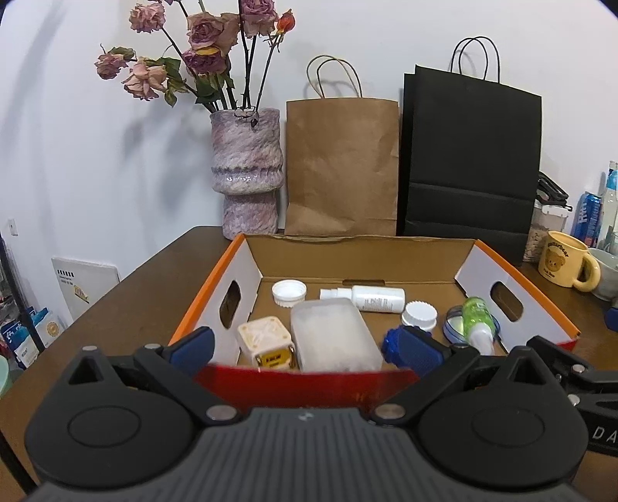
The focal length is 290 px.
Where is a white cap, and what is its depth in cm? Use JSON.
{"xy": [288, 292], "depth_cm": 34.1}
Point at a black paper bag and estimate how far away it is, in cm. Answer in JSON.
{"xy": [469, 162], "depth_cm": 40.7}
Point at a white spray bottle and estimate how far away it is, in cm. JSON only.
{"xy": [370, 298], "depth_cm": 31.7}
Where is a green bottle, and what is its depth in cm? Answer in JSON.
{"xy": [477, 319], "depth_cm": 22.9}
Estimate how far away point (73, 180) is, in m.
0.664
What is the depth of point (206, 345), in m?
0.127
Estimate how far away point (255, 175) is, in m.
0.468
